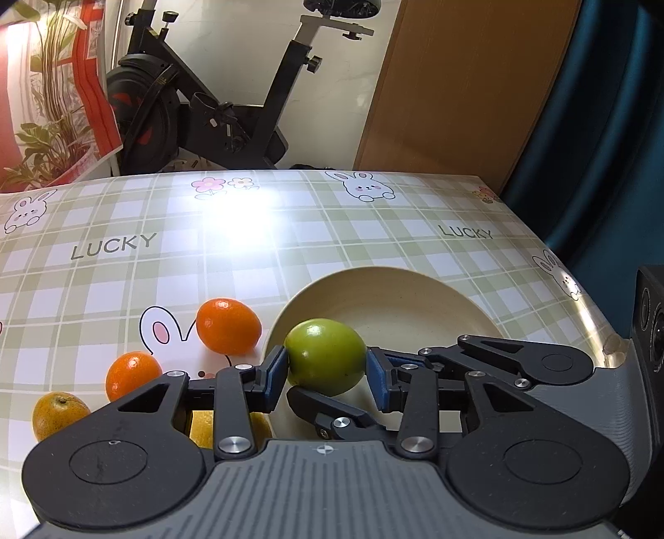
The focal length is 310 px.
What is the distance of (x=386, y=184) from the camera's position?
0.42 metres

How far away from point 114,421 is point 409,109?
0.60m

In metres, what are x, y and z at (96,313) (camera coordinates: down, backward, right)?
(0.026, -0.195, -0.180)

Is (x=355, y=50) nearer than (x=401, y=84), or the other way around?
(x=401, y=84)

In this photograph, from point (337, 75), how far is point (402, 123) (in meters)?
0.66

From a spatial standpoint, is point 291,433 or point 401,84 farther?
point 401,84

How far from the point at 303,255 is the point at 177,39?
1.27 metres

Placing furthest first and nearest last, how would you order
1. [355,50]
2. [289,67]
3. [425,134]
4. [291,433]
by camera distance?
[355,50] → [289,67] → [425,134] → [291,433]

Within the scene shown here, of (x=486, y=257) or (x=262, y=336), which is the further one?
(x=486, y=257)

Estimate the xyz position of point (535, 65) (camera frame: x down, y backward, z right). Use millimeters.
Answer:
(-386, -360, 377)

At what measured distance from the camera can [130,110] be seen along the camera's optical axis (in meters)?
0.83

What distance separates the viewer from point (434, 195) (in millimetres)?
430

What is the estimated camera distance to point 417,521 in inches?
1.53

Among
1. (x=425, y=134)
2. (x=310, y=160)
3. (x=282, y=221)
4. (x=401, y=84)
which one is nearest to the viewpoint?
(x=282, y=221)

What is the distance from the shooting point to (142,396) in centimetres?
7.8

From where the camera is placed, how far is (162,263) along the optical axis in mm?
244

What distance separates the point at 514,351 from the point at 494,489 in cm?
13.0

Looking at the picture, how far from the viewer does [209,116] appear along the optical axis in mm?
683

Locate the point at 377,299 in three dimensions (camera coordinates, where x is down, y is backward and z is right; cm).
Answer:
(1.6, -24.8, 4.2)

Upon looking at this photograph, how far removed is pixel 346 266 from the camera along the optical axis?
0.28 meters

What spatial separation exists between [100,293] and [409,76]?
556 millimetres

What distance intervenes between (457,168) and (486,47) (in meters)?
0.26

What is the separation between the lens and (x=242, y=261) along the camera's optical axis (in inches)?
10.44
